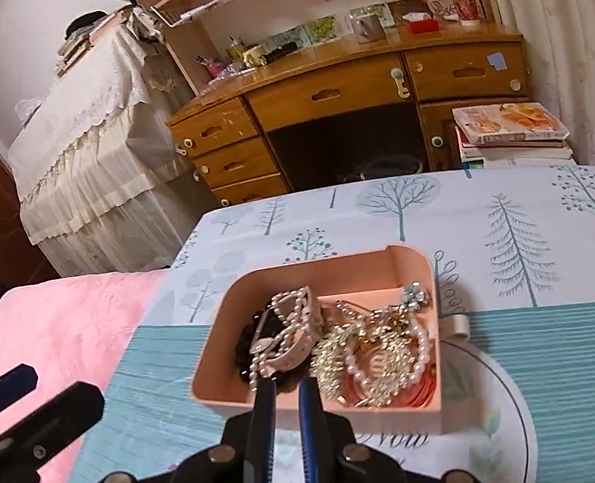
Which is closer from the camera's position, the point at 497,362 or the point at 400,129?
the point at 497,362

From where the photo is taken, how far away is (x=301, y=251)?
36.8 centimetres

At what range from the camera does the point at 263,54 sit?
4.148 feet

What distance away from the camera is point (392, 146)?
1.290 metres

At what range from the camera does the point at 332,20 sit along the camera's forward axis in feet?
3.938

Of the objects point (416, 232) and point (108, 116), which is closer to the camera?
point (416, 232)

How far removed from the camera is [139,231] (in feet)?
4.805

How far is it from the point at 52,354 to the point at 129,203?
2.649ft

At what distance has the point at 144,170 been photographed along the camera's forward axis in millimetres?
1202

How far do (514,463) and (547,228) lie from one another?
0.218 m

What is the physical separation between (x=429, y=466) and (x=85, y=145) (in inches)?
64.28

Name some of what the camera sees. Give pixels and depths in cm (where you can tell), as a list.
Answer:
- pearl watch [284,345]
- pink tray [215,326]: 26.8 cm

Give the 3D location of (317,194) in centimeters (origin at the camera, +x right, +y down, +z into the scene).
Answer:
(2.7, -6.2, 44.2)

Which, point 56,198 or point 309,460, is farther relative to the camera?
point 56,198

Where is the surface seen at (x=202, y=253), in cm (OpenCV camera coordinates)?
(-13.0, 1.5, 45.1)

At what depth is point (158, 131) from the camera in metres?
1.231

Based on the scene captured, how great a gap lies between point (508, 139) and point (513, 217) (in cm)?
42.4

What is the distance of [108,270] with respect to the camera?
1716 mm
